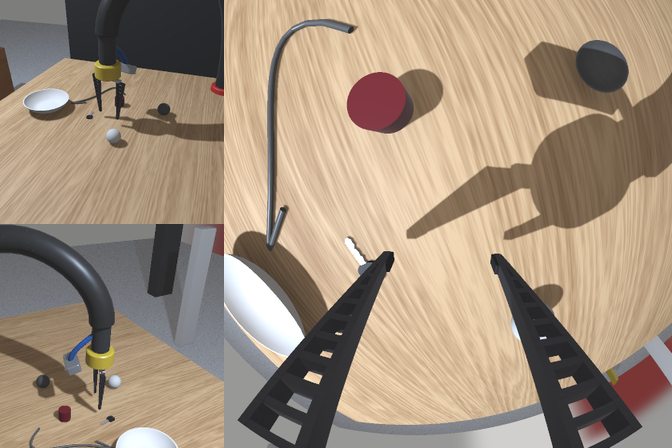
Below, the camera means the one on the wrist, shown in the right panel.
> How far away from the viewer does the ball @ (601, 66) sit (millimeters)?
~77 millimeters
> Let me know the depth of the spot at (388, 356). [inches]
~7.9 inches
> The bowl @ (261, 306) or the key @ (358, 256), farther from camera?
The bowl
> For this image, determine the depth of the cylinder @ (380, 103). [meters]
~0.090 meters
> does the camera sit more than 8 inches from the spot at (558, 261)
No
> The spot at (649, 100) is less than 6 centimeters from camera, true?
No
